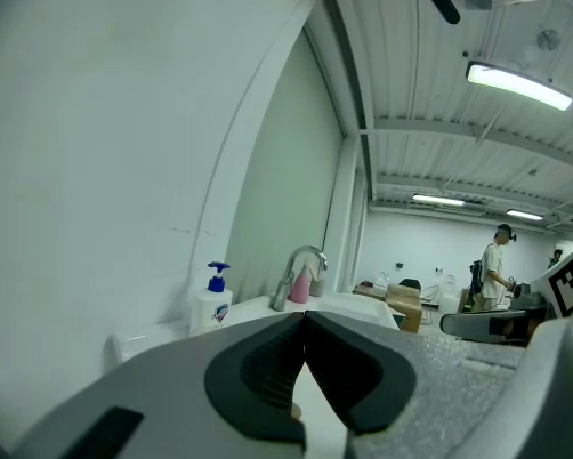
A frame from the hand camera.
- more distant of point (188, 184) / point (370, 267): point (370, 267)
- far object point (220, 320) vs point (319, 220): point (319, 220)
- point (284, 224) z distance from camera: 1041mm
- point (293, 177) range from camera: 1066mm
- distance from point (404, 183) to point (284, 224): 3446mm
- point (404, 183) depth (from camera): 3139mm
